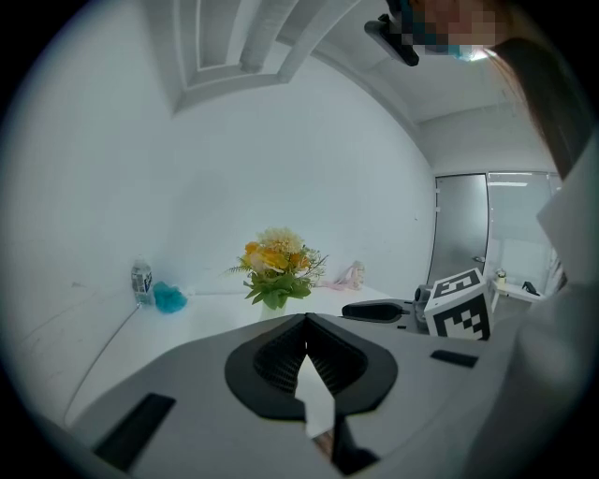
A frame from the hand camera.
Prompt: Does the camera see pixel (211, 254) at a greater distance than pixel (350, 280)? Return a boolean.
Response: False

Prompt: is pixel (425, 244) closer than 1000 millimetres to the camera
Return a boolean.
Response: False

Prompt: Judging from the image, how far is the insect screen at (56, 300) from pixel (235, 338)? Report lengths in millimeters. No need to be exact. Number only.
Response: Insect screen not visible

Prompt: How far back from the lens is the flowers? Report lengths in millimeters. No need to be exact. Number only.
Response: 222

